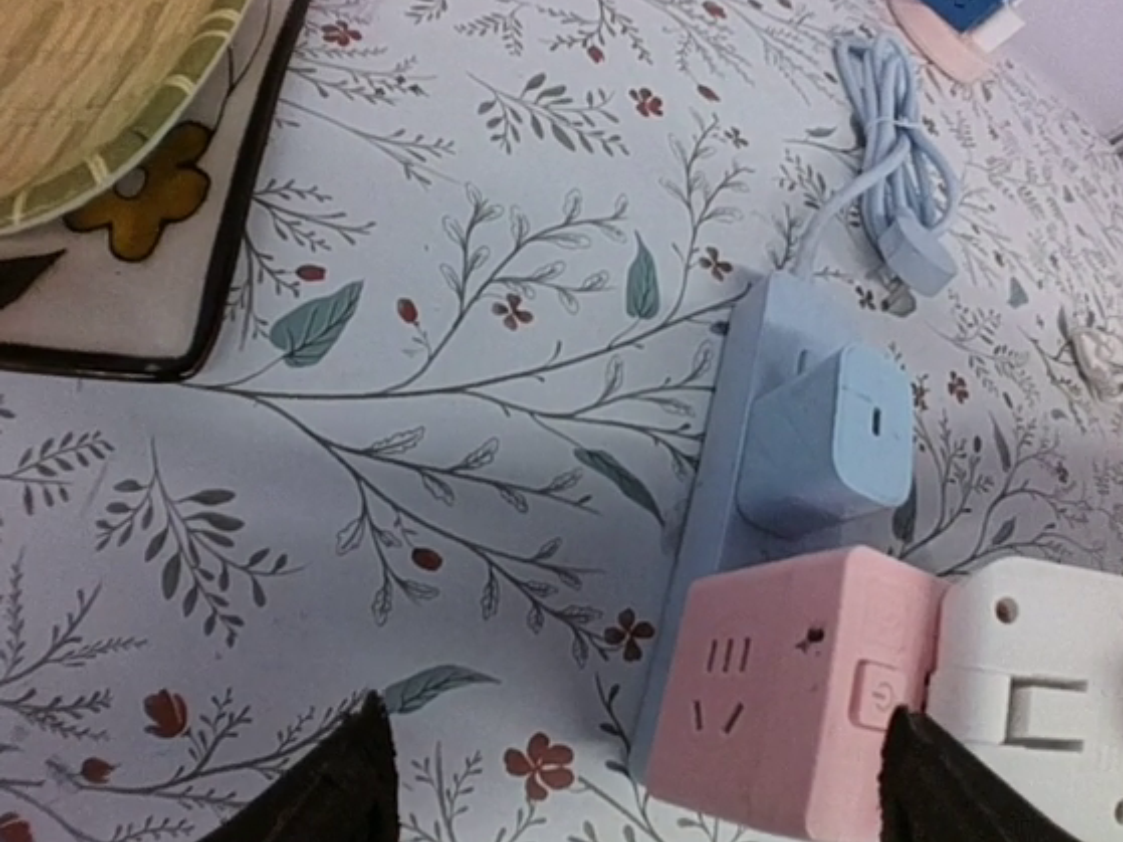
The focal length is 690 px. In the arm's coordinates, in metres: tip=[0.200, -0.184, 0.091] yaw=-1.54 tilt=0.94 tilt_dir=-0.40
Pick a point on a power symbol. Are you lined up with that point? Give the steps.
Power symbol: at (878, 694)
Where the gripper would land if it went straight down: (475, 712)
Offset right in the image ≈ 0.050 m
Offset up in the image ≈ 0.005 m
Image right, in the arm's axes = (cos(yaw), sin(yaw)) = (cos(-1.54), sin(-1.54)) = (0.031, -1.000)
Image up, in the arm's axes = (-sin(yaw), cos(yaw)) = (1.000, 0.031)
Move = offset right × image right + offset up × image up = 0.050 × (0.031, -1.000) + 0.005 × (1.000, 0.031) = (0.007, -0.050) m
Goal = tip + move = (0.200, -0.184) + (0.007, -0.050) = (0.207, -0.234) m
Length of the move = √(0.007² + (-0.050)²) = 0.050 m
Lined up (within 0.02 m)? 0.050 ≥ 0.02, so no
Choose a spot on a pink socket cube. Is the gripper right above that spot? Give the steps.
Pink socket cube: at (764, 720)
Where the gripper would land if it went straight down: (475, 712)
Offset right in the image ≈ 0.038 m
Offset up in the image ≈ 0.002 m
Image right, in the arm's axes = (cos(yaw), sin(yaw)) = (cos(-1.54), sin(-1.54)) = (0.031, -1.000)
Image up, in the arm's axes = (-sin(yaw), cos(yaw)) = (1.000, 0.031)
Move = offset right × image right + offset up × image up = 0.038 × (0.031, -1.000) + 0.002 × (1.000, 0.031) = (0.003, -0.038) m
Goal = tip + move = (0.200, -0.184) + (0.003, -0.038) = (0.203, -0.222) m
Length of the move = √(0.003² + (-0.038)²) = 0.038 m
Lined up (within 0.02 m)? 0.038 ≥ 0.02, so no
